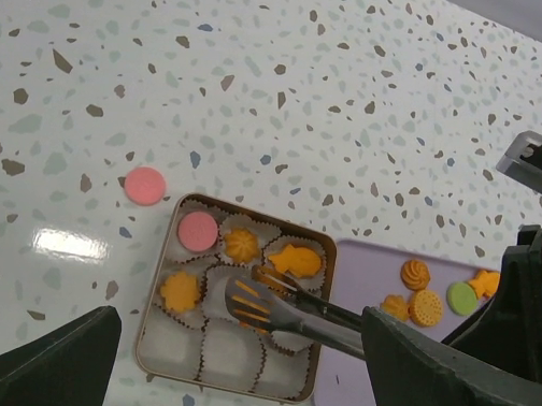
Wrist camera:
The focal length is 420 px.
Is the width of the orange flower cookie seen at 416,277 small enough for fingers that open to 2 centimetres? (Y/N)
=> N.
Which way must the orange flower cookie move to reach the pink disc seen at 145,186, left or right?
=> Left.
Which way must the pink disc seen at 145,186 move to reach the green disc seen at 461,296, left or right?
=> Right.
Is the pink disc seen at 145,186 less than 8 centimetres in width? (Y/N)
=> Y.
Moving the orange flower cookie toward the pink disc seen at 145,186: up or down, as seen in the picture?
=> Up.
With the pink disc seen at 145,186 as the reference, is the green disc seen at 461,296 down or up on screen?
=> Down.
